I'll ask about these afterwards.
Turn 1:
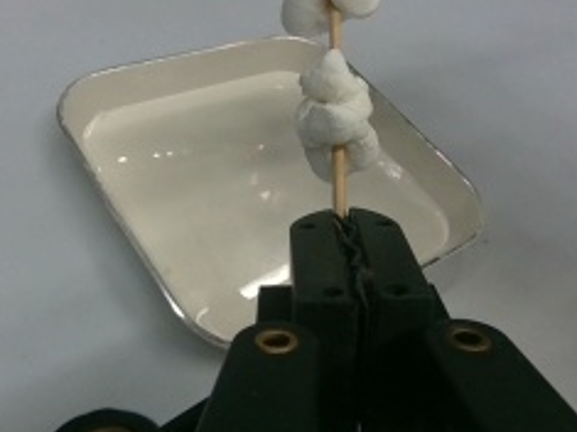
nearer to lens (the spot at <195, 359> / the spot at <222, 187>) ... The spot at <195, 359>
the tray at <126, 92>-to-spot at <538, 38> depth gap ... 15.4 centimeters
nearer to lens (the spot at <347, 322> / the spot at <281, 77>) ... The spot at <347, 322>
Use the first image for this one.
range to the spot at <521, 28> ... 40.8 centimeters
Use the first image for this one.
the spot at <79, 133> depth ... 23.4 centimeters
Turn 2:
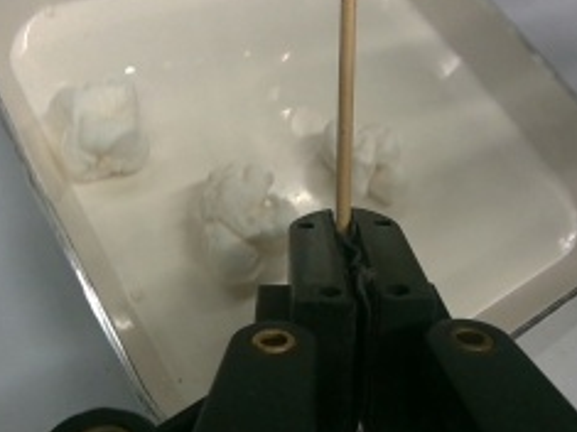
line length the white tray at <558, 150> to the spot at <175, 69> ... 12.0 centimeters
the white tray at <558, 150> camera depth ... 16.8 centimeters
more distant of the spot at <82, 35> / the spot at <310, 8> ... The spot at <310, 8>
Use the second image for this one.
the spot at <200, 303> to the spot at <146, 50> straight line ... 7.9 centimeters
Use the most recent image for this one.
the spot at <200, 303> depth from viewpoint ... 12.4 centimeters
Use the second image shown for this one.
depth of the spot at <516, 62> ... 17.3 centimeters
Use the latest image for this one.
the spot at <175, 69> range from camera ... 15.6 centimeters
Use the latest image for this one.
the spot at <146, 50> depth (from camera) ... 15.7 centimeters
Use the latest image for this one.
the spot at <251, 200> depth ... 12.3 centimeters
